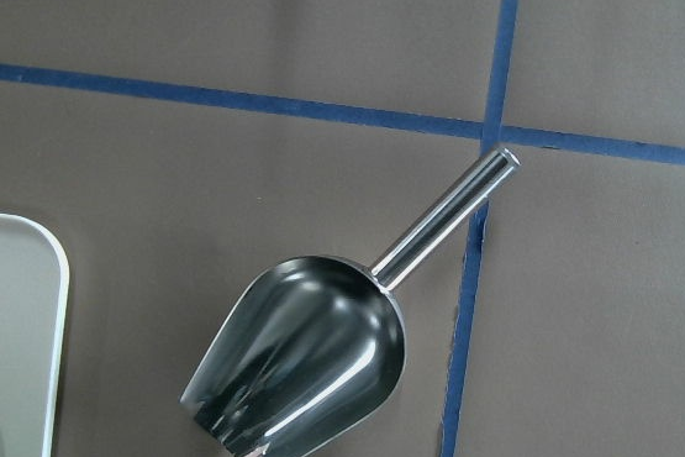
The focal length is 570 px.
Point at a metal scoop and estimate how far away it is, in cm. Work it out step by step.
Position in the image: (305, 356)
Endpoints: (220, 440), (509, 151)
Span in the image = √((509 − 220)² + (440 − 151)²) = 409 px
Actual span ≈ 23.5 cm
Distance = focal length × actual span ÷ span in the image = 570 × 23.5 ÷ 409 = 32.8 cm
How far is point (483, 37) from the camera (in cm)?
34.0
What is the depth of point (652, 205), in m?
0.344
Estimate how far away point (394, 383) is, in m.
0.315
